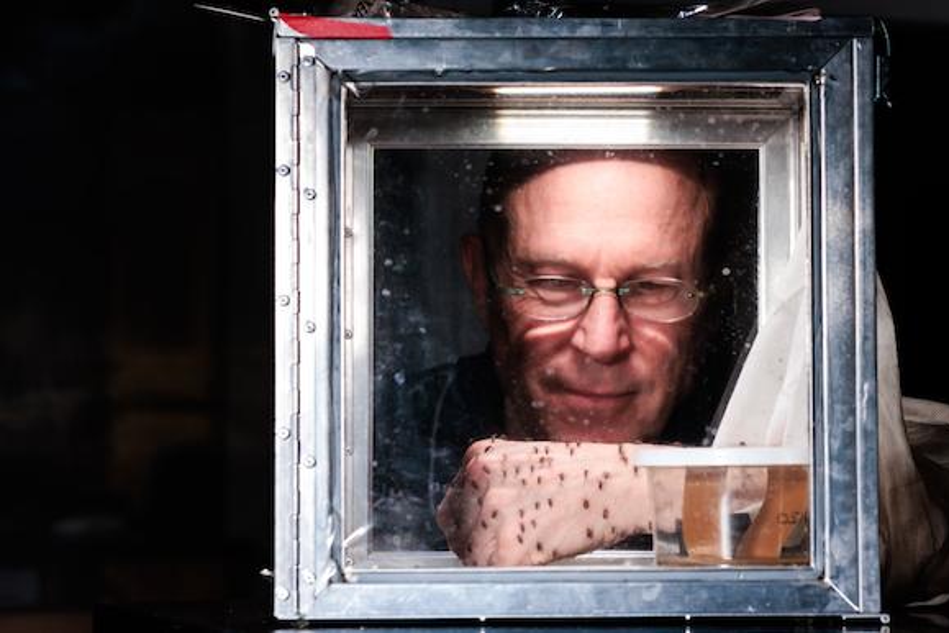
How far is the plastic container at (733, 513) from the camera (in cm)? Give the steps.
Edges: (634, 462), (809, 462)
Real size ~ 11.1 cm
Size in pixels = 809 - 634 = 175 px
Focal length ~ 3740 px
Distance = focal length * real size / size in pixels = 3740 * 11.1 / 175 = 237.2 cm
